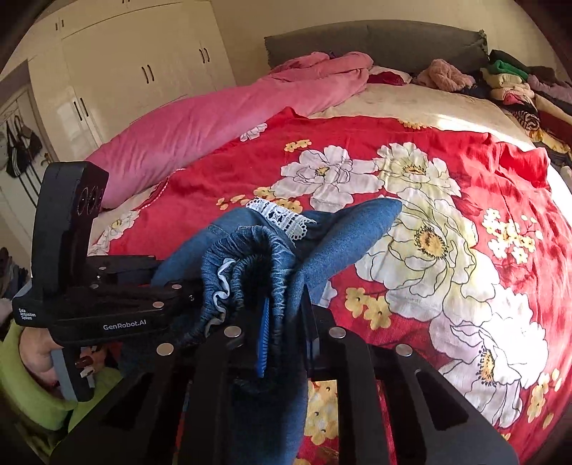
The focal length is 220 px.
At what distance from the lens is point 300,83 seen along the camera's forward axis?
2.276ft

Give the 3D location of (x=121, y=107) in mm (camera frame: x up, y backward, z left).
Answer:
(1246, -1412, 1582)

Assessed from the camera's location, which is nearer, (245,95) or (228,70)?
(245,95)

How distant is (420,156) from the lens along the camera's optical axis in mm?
306

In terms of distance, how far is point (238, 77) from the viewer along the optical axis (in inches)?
92.09

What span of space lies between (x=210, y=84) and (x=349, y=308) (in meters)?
2.925

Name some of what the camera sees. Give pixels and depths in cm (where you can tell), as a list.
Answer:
- pink quilt (200, 121): 52.0 cm
- grey headboard (375, 39)
- bed (464, 118)

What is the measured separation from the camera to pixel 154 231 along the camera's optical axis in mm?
333

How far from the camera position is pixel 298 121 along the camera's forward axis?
569mm

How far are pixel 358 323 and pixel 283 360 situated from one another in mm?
80

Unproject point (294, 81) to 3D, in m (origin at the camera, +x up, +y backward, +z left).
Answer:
(0.837, -0.978, -0.054)

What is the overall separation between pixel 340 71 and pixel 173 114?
109.1 cm

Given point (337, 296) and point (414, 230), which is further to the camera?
point (414, 230)

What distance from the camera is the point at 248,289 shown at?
0.417 ft

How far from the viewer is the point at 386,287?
17.4 centimetres

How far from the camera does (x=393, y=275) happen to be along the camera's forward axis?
181 millimetres

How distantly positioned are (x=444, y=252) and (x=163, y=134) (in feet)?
2.120

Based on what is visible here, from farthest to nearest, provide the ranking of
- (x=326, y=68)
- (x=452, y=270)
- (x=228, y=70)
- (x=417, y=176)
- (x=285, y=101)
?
1. (x=228, y=70)
2. (x=326, y=68)
3. (x=285, y=101)
4. (x=417, y=176)
5. (x=452, y=270)
